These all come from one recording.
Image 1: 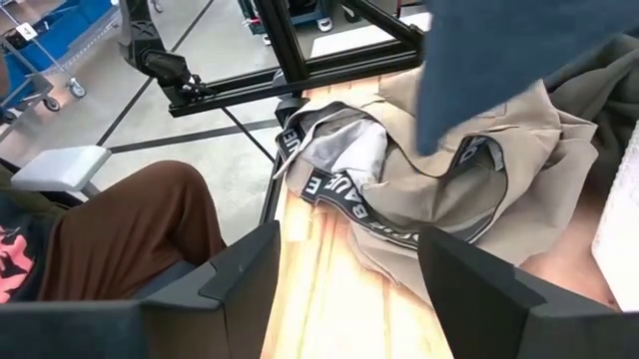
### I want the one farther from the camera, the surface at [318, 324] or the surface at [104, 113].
the surface at [104, 113]

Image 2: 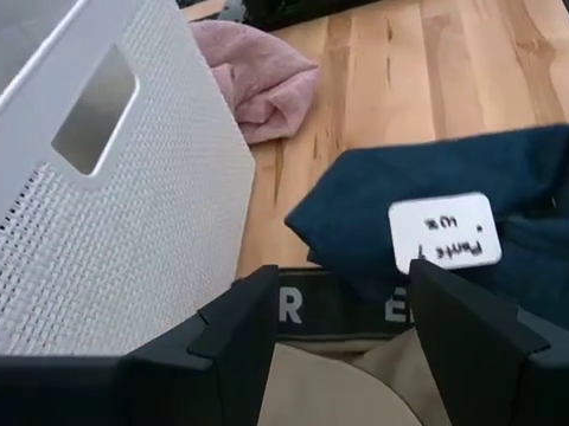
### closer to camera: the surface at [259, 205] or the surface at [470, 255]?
the surface at [470, 255]

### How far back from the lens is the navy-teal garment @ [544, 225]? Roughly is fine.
17 cm

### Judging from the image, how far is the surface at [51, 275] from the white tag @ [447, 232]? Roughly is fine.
18 cm

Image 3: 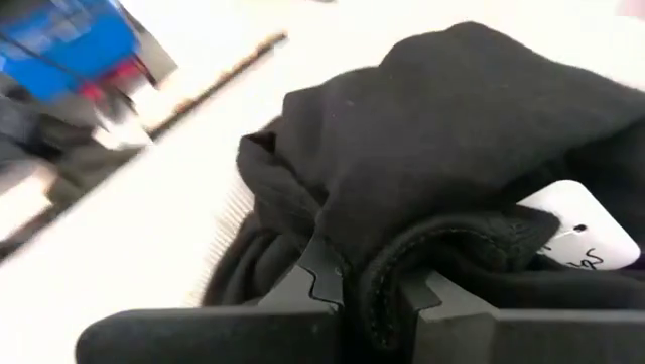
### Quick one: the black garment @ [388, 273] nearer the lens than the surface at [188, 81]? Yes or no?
yes

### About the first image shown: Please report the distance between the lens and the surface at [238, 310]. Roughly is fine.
7 cm

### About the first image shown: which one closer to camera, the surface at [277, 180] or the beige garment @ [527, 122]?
the beige garment @ [527, 122]

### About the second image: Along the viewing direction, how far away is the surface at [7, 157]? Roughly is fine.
16 cm

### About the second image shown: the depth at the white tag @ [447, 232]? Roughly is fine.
19 cm

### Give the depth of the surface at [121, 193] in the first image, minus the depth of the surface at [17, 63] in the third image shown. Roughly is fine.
-73 cm

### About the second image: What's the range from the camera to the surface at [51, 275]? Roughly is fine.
17 cm

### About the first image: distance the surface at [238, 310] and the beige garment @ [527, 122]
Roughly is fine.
32 cm

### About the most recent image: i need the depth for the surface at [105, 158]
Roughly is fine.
42 cm

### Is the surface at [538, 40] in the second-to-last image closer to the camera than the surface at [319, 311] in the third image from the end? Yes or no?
no

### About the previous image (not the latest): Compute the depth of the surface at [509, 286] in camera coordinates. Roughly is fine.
18 cm

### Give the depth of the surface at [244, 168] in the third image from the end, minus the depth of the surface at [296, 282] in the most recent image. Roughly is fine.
156 cm

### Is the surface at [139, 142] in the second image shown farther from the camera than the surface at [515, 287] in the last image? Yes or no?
yes

